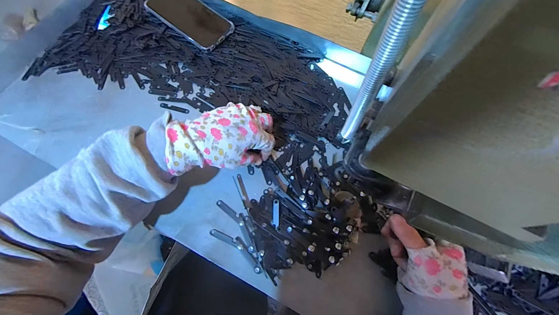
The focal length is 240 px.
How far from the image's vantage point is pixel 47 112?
0.412 m

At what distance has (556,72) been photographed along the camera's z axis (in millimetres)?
58

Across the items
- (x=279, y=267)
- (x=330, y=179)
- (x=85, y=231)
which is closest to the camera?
(x=85, y=231)

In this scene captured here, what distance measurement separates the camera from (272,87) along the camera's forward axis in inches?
16.54

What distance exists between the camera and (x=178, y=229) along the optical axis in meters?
0.345

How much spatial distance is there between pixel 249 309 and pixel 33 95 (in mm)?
577

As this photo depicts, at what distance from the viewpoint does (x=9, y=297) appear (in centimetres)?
20.5

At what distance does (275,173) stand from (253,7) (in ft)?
4.140

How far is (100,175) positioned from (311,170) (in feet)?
0.876

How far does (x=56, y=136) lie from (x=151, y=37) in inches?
9.18

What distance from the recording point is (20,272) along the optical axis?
0.216 metres

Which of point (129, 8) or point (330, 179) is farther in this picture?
point (129, 8)

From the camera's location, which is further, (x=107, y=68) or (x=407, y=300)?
(x=107, y=68)

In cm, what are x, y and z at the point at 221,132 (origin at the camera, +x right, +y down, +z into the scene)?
(-7.0, -3.0, 29.4)

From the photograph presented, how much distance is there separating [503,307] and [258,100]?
1.461 feet

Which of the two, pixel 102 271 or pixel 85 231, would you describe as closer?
pixel 85 231

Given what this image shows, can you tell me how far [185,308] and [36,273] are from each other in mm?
330

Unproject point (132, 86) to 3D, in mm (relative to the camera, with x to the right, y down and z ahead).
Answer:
(-261, -125, 433)

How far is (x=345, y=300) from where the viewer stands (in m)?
0.326

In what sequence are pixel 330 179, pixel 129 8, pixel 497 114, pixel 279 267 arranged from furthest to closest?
1. pixel 129 8
2. pixel 330 179
3. pixel 279 267
4. pixel 497 114

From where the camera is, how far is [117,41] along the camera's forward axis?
18.02 inches

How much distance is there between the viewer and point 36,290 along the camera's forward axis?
0.222 meters

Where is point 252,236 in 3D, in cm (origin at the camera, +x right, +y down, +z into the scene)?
(-3.8, 11.0, 34.2)
